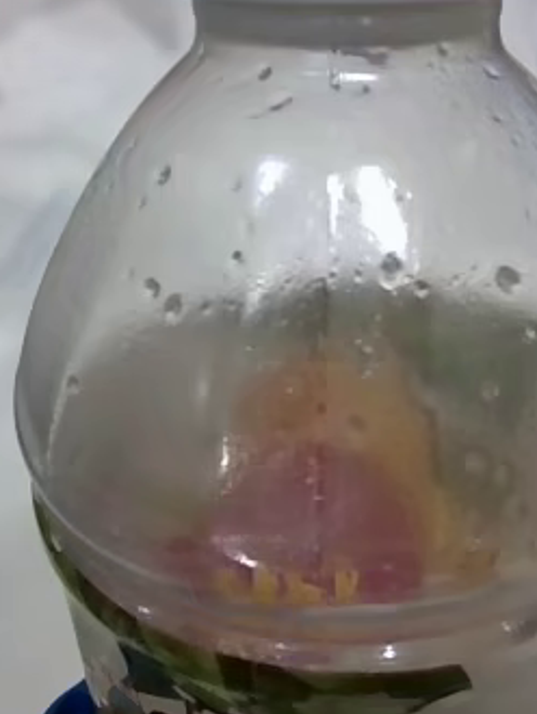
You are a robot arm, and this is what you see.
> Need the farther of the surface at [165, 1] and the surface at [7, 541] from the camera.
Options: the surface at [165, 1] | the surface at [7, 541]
the surface at [165, 1]
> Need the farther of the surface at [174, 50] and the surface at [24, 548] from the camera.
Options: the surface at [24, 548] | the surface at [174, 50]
the surface at [174, 50]
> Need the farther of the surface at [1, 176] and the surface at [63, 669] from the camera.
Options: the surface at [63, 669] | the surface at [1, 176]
the surface at [1, 176]
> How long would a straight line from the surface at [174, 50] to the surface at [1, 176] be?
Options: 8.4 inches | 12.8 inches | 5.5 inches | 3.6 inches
5.5 inches
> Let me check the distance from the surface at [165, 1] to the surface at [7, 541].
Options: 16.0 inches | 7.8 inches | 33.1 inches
16.0 inches
